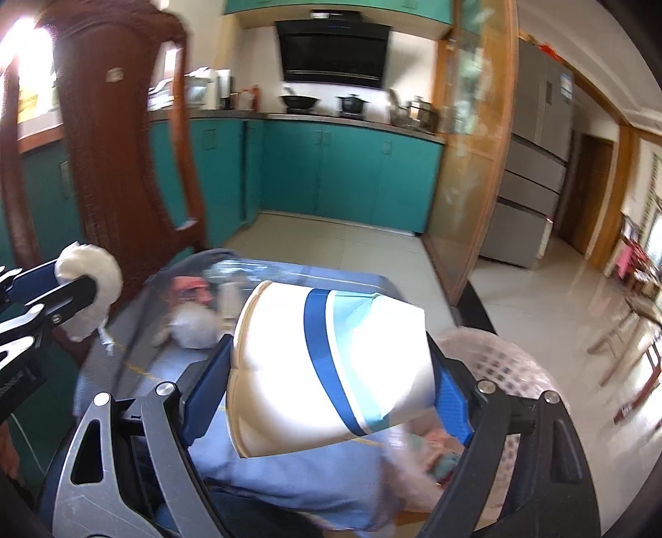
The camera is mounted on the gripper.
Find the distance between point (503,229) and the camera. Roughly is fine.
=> 159 cm.
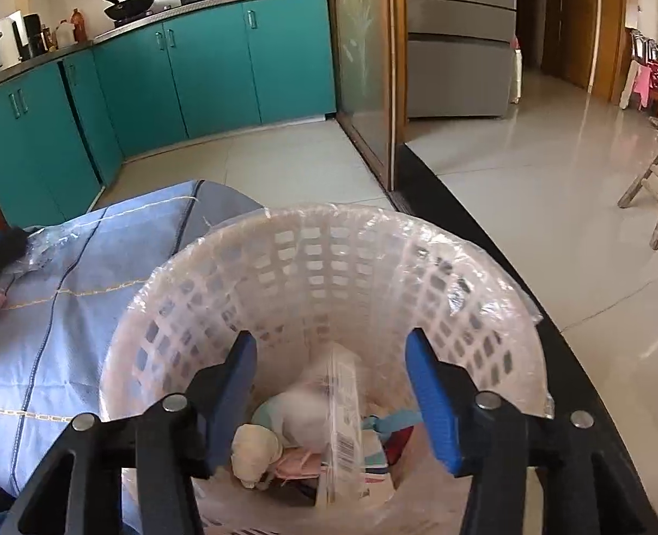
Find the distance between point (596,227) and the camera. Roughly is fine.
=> 98 cm.
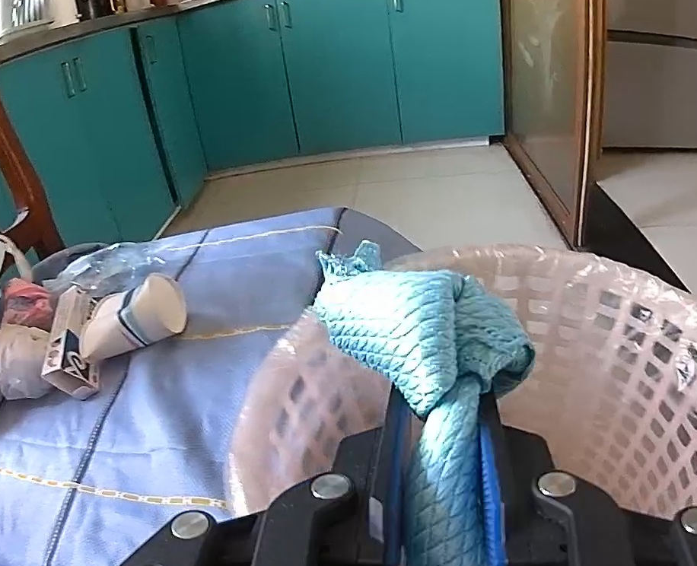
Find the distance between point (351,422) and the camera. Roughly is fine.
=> 29 cm.
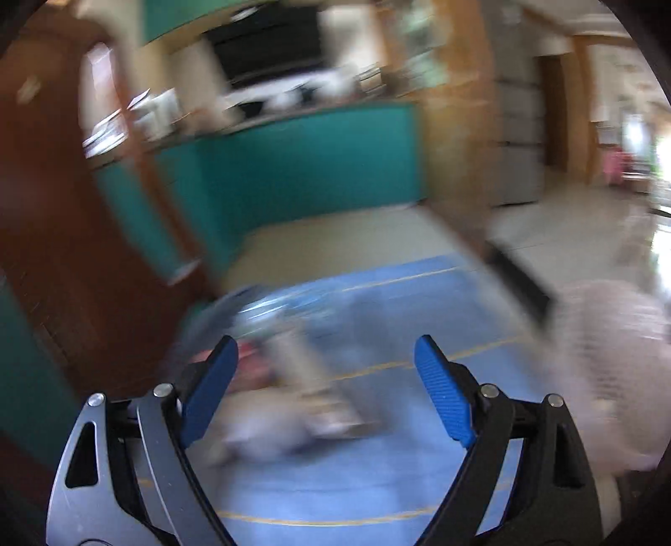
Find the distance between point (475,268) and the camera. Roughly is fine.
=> 106 cm.
